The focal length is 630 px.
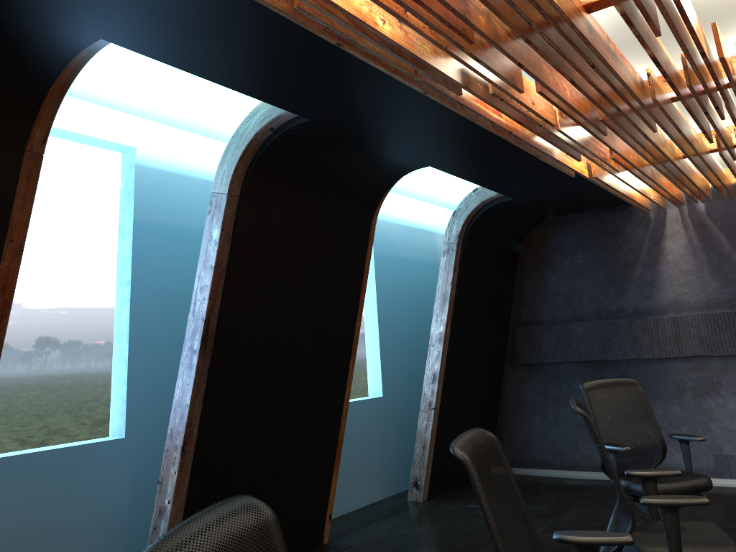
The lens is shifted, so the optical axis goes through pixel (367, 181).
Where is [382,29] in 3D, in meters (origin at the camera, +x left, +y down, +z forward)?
(-0.06, -0.68, 2.82)

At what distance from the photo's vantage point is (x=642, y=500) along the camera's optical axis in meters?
2.92

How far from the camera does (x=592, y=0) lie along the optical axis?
3011 mm

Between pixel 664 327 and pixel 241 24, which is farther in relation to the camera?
pixel 664 327

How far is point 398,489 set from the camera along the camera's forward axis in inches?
280

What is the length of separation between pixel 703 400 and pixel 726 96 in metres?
4.27

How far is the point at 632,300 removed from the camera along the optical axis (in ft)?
23.9

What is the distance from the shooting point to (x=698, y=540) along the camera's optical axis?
303 centimetres

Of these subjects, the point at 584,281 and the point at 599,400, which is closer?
the point at 599,400

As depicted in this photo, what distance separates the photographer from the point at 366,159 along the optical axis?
4981 mm

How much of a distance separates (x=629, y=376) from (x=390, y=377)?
107 inches

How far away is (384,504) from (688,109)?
498cm

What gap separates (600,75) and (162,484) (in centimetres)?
375

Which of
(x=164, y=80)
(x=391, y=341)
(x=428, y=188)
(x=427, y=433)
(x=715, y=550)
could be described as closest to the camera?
(x=715, y=550)

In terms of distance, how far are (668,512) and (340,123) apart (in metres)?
2.80

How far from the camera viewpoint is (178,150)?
18.2 feet

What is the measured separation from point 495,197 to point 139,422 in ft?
13.3

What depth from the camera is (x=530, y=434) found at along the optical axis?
7708mm

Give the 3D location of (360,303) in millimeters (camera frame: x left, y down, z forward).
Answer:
(67, 1080, 5572)

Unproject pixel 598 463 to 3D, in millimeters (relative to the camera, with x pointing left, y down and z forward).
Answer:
(-2632, 3228, 7202)

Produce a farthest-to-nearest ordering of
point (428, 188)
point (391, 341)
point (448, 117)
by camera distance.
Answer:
point (428, 188) → point (391, 341) → point (448, 117)

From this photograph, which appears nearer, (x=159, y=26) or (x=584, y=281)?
(x=159, y=26)

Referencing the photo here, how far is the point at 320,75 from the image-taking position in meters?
3.48
